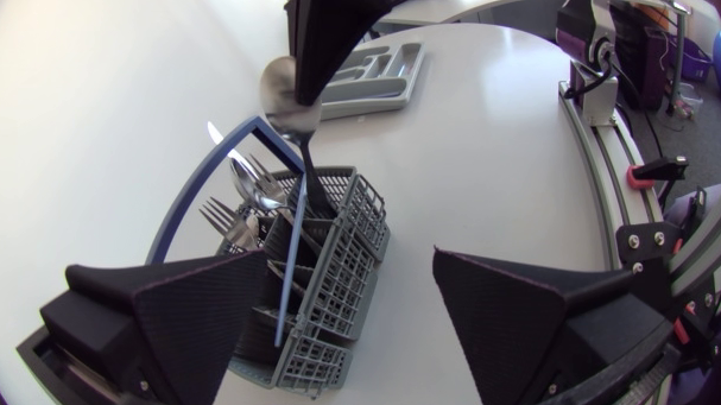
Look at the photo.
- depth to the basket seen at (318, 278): 20.9cm
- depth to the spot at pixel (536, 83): 39.0cm
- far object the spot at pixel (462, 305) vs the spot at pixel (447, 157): The spot at pixel (447, 157)
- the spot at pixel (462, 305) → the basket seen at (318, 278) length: 14.5cm
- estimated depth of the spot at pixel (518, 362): 5.0cm
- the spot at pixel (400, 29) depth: 102.6cm
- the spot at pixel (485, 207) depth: 31.0cm
